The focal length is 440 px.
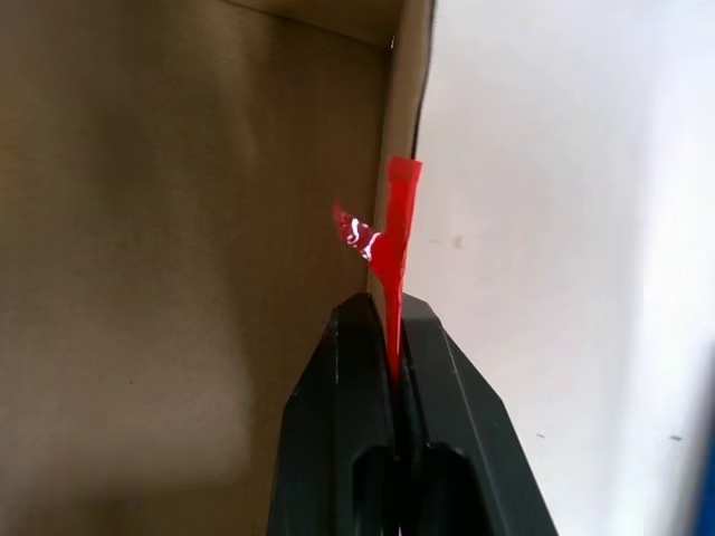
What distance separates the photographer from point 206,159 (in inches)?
4.72

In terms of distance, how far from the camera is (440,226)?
0.141 m

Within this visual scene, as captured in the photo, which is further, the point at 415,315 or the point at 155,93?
the point at 155,93

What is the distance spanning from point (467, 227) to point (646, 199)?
69mm

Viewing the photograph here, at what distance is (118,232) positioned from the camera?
4.61 inches

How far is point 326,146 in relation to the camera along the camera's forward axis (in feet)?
0.405

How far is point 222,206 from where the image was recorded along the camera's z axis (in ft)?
0.394

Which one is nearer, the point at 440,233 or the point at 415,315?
the point at 415,315

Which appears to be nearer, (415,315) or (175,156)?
(415,315)

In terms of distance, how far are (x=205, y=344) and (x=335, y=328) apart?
0.201 feet

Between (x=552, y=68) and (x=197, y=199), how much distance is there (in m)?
0.125

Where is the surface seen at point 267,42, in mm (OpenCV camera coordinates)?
(-22, -61, 121)

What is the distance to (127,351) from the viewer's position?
0.117m

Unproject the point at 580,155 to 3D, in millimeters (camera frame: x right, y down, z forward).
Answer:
(81, -37, 150)

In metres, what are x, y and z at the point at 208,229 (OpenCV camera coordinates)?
(-0.037, -0.009, 0.119)

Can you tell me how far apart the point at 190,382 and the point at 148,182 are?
2.17 inches

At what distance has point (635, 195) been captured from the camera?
153mm

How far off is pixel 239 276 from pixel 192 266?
13mm

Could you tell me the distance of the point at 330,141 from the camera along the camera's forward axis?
0.124 m

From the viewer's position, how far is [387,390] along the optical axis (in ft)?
0.205
